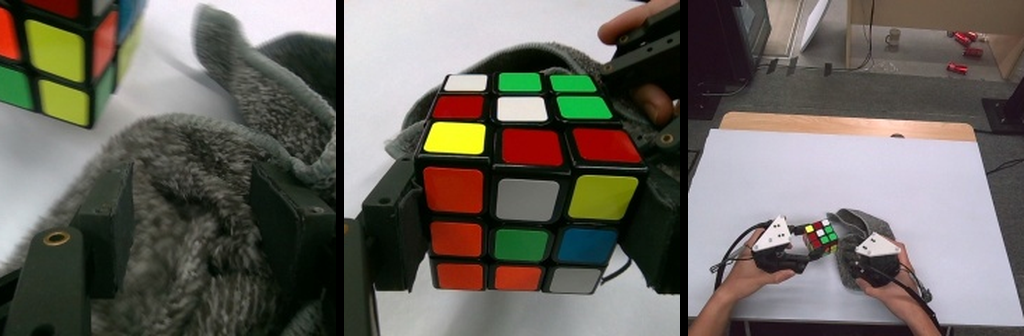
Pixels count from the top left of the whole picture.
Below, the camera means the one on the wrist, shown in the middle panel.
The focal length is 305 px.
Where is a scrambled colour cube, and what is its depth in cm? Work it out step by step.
Pixel: (528, 140)
Opposite edges: (416, 179), (641, 186)
Apparent size = √((641 - 416)² + (186 - 179)²) = 225 px
Real size ≈ 5.5 cm
Distance = focal length × real size / apparent size = 305 × 5.5 / 225 = 7.5 cm
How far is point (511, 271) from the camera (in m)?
0.092
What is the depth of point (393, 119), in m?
0.228
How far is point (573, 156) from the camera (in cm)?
7.4
